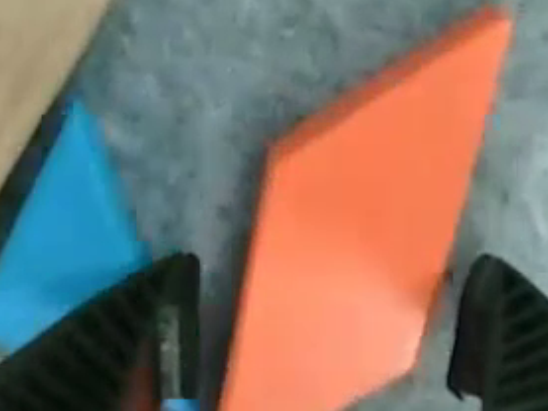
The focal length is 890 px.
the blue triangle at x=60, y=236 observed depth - 117 mm
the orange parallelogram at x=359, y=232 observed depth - 117 mm
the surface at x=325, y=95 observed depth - 117 mm
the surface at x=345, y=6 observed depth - 113 mm
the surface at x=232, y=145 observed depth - 120 mm
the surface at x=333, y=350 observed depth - 124 mm
